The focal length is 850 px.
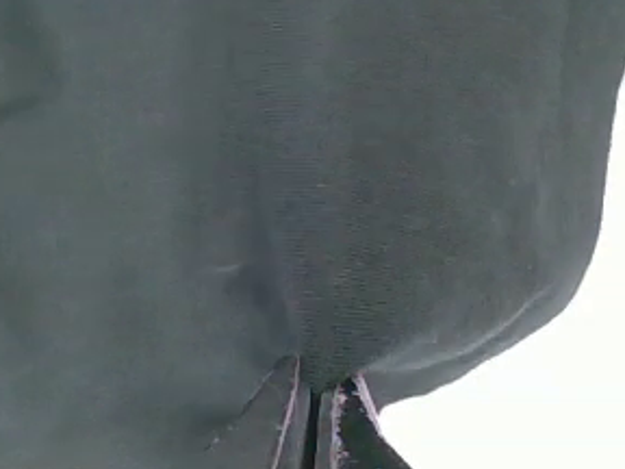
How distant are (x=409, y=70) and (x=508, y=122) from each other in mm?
26

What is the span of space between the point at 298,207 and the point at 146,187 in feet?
0.130

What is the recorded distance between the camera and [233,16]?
0.622 feet

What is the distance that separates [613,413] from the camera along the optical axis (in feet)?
0.779

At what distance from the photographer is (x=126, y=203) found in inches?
8.14

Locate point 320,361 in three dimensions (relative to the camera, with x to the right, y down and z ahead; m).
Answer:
(0.001, 0.021, 0.143)

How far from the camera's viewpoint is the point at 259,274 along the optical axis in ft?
0.666

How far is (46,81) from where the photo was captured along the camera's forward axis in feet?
0.652

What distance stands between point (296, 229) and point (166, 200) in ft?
0.116

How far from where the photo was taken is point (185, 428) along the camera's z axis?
0.222 metres

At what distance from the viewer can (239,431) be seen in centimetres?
10.8

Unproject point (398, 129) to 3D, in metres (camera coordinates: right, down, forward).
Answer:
(0.019, -0.023, 0.185)

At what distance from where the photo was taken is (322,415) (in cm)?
11.4

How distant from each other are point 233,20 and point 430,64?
4.5 cm

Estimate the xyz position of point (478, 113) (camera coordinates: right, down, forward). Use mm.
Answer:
(37, -27, 186)

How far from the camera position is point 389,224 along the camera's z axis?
0.186 meters

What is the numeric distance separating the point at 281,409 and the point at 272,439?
0.039 feet

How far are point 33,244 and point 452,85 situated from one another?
0.108 metres
